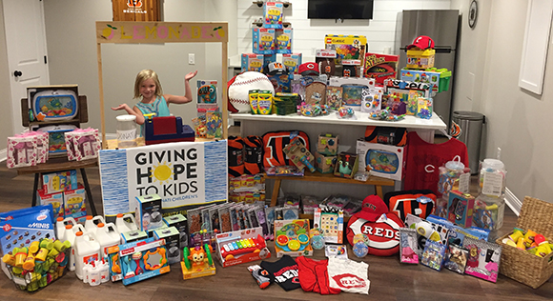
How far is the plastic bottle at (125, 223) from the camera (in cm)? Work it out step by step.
Opposite edges: (115, 223), (136, 224)
Real span ≈ 14.0 cm
Apparent span = √((136 − 115)² + (224 − 223)²) = 21 px
Focal length ≈ 460 px
Depth = focal length × real span / apparent span = 460 × 14.0 / 21 = 306.7 cm
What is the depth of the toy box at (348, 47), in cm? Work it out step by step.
Opposite edges: (324, 46), (367, 46)
Real span ≈ 34.4 cm
Apparent span = 367 − 324 = 43 px
Depth = focal length × real span / apparent span = 460 × 34.4 / 43 = 368.0 cm
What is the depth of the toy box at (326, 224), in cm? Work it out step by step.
Opposite edges: (328, 206), (328, 243)
Real span ≈ 26.0 cm
Apparent span = 243 − 206 = 37 px
Depth = focal length × real span / apparent span = 460 × 26.0 / 37 = 323.2 cm
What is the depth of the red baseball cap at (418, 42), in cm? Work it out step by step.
Opposite edges: (406, 46), (434, 46)
Real span ≈ 22.0 cm
Apparent span = 434 − 406 = 28 px
Depth = focal length × real span / apparent span = 460 × 22.0 / 28 = 361.4 cm
